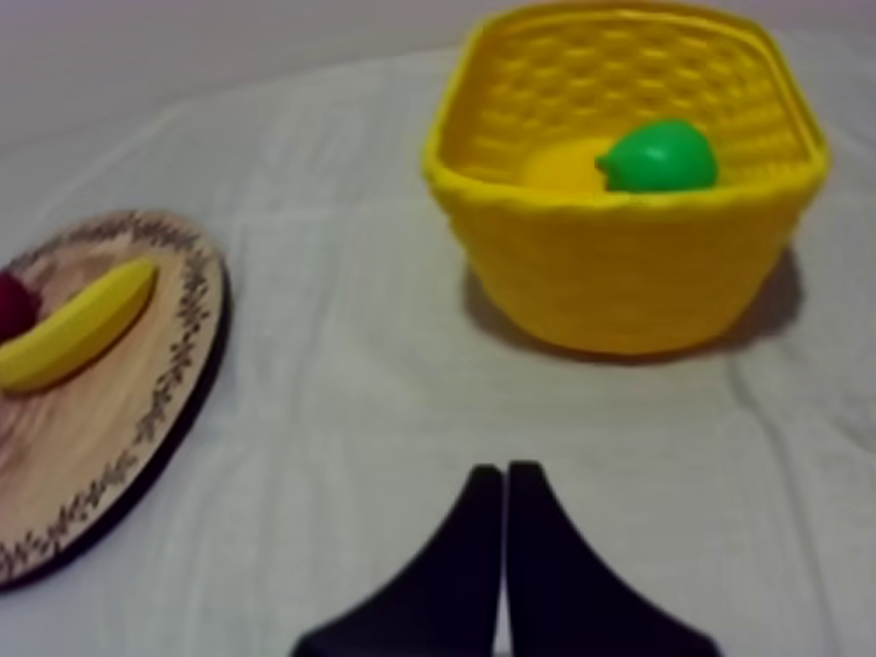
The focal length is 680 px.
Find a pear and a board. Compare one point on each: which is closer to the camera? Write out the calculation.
Pear: at (658, 156), depth ≈ 36.3 cm
Board: at (81, 437), depth ≈ 32.1 cm
Depths: 32.1 < 36.3
Answer: board
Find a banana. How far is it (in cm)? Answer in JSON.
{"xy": [72, 325], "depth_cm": 34.3}
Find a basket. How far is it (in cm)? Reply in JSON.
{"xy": [623, 262], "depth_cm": 27.3}
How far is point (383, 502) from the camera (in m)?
0.29
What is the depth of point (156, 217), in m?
0.44
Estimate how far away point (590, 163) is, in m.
0.44
